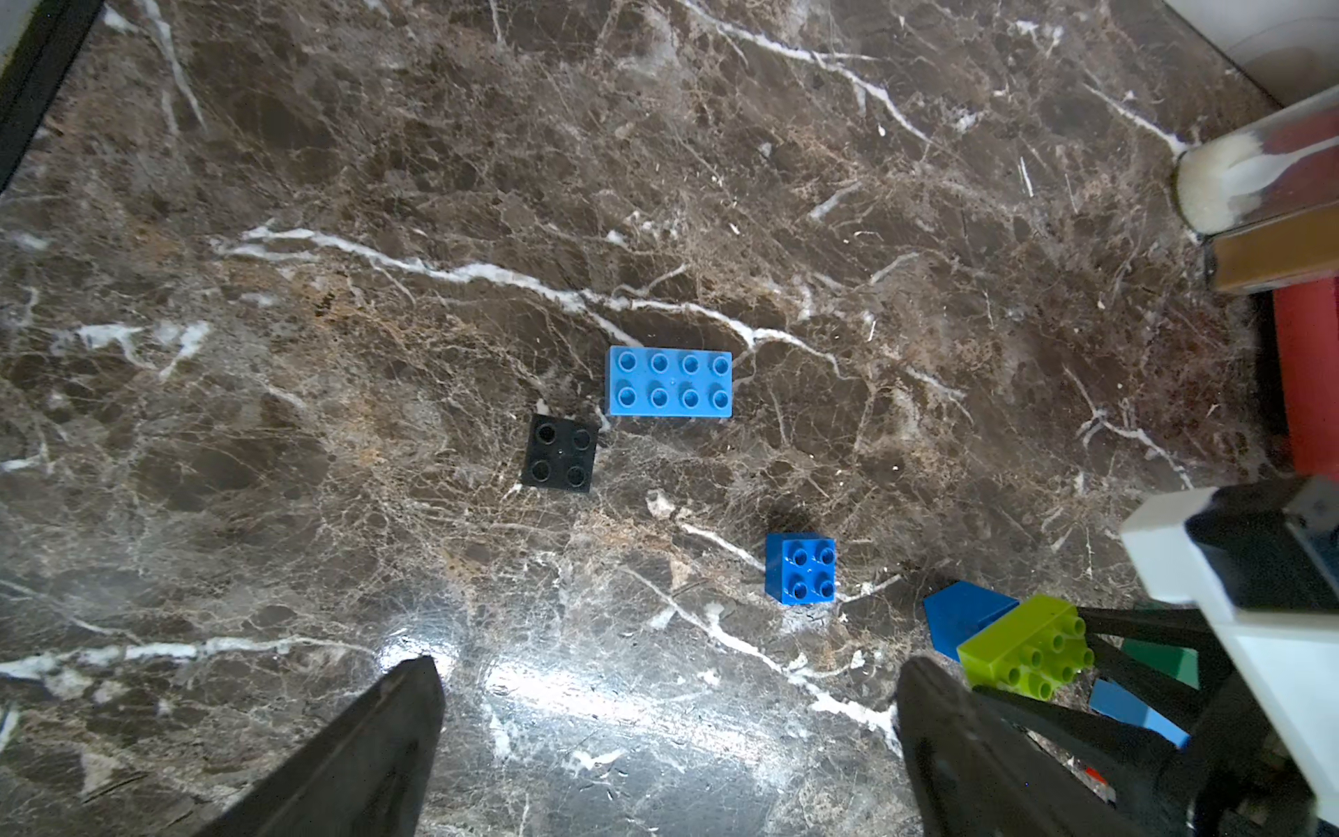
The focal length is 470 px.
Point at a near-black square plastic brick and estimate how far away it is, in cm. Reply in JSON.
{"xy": [560, 448], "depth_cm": 22.0}
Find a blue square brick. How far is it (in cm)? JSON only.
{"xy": [964, 608], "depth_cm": 27.3}
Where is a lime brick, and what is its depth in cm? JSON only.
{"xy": [1029, 655], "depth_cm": 23.0}
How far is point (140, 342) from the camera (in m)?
0.196
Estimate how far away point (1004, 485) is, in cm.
31.2
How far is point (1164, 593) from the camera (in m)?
0.167
